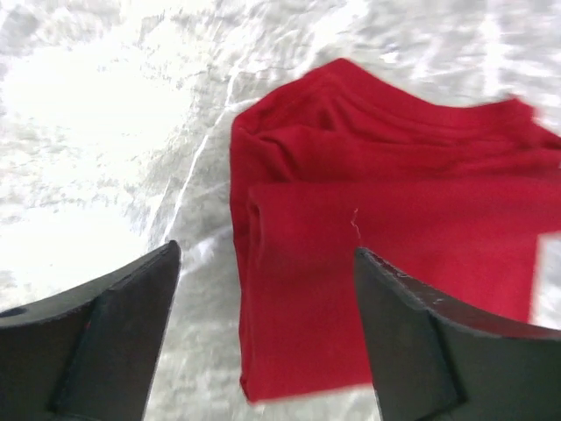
Prompt: From where this photo was taken, how far away is the spot at pixel [142, 65]? No need to be exact.
Response: around 202 mm

Prompt: What's the camera's distance to the spot at pixel [32, 178]? No need to be exact.
Response: around 199 mm

Prompt: Find the distance between the spot at pixel [384, 296] and the camera. No need to be exact.
Response: around 104 mm

Prompt: Depth of the spot at pixel [102, 156] from the viewer? No need to be exact.
Response: around 207 mm

Prompt: Check: the spot at pixel [536, 15] nearer than 600 mm to camera?
Response: yes

Prompt: Let me know whether the spot at pixel [189, 66] is farther from the camera than 98 mm.
Response: yes

Prompt: Range to the spot at pixel [274, 146]? No need to be exact.
Response: around 219 mm

